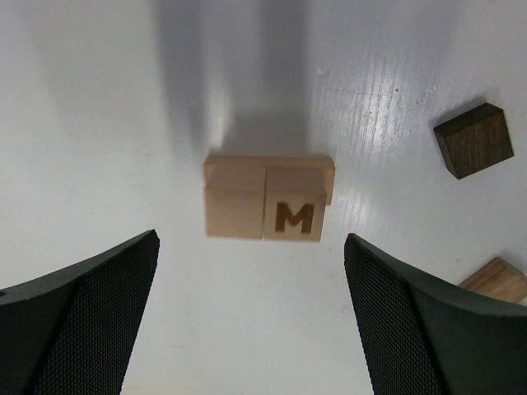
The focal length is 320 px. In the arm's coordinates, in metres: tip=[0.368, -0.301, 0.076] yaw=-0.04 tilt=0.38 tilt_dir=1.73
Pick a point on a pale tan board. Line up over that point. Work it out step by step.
Pale tan board: at (324, 164)
Where the gripper would land: (253, 217)
Error right in the picture ≈ 0.036 m
Error up in the picture ≈ 0.015 m
Picture right, in the arm's axes = (cos(yaw), sin(yaw)) = (cos(-0.04), sin(-0.04)) = (0.999, -0.040)
Picture up, in the arm's axes = (-sin(yaw), cos(yaw)) = (0.040, 0.999)
Move = error right * picture right + error up * picture up = 0.036 * (0.999, -0.040) + 0.015 * (0.040, 0.999) = (0.037, 0.014) m
Goal = tip + move = (0.368, -0.301) + (0.037, 0.014) = (0.405, -0.287) m
Distance to move = sqrt(0.037^2 + 0.014^2) = 0.040 m
Lined up before the move (within 0.02 m)? 0.040 >= 0.02, so no
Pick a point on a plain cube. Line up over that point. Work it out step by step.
Plain cube: at (235, 189)
Where the gripper would land: (253, 217)
Error right in the picture ≈ -0.010 m
Error up in the picture ≈ 0.015 m
Picture right, in the arm's axes = (cos(yaw), sin(yaw)) = (cos(-0.04), sin(-0.04)) = (0.999, -0.040)
Picture up, in the arm's axes = (-sin(yaw), cos(yaw)) = (0.040, 0.999)
Move = error right * picture right + error up * picture up = -0.010 * (0.999, -0.040) + 0.015 * (0.040, 0.999) = (-0.009, 0.015) m
Goal = tip + move = (0.368, -0.301) + (-0.009, 0.015) = (0.359, -0.286) m
Distance to move = sqrt((-0.009)^2 + 0.015^2) = 0.017 m
Lined up before the move (within 0.02 m)? 0.017 < 0.02, so yes
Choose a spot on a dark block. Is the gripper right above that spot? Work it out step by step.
Dark block: at (474, 140)
Where the gripper would land: (253, 217)
Error right in the picture ≈ 0.113 m
Error up in the picture ≈ 0.035 m
Picture right, in the arm's axes = (cos(yaw), sin(yaw)) = (cos(-0.04), sin(-0.04)) = (0.999, -0.040)
Picture up, in the arm's axes = (-sin(yaw), cos(yaw)) = (0.040, 0.999)
Move = error right * picture right + error up * picture up = 0.113 * (0.999, -0.040) + 0.035 * (0.040, 0.999) = (0.114, 0.030) m
Goal = tip + move = (0.368, -0.301) + (0.114, 0.030) = (0.482, -0.271) m
Distance to move = sqrt(0.114^2 + 0.030^2) = 0.118 m
Lined up (within 0.02 m)? 0.118 >= 0.02, so no
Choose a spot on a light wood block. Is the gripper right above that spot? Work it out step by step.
Light wood block: at (295, 191)
Where the gripper would land: (253, 217)
Error right in the picture ≈ 0.019 m
Error up in the picture ≈ 0.014 m
Picture right, in the arm's axes = (cos(yaw), sin(yaw)) = (cos(-0.04), sin(-0.04)) = (0.999, -0.040)
Picture up, in the arm's axes = (-sin(yaw), cos(yaw)) = (0.040, 0.999)
Move = error right * picture right + error up * picture up = 0.019 * (0.999, -0.040) + 0.014 * (0.040, 0.999) = (0.020, 0.013) m
Goal = tip + move = (0.368, -0.301) + (0.020, 0.013) = (0.388, -0.288) m
Distance to move = sqrt(0.020^2 + 0.013^2) = 0.024 m
Lined up (within 0.02 m)? 0.024 >= 0.02, so no
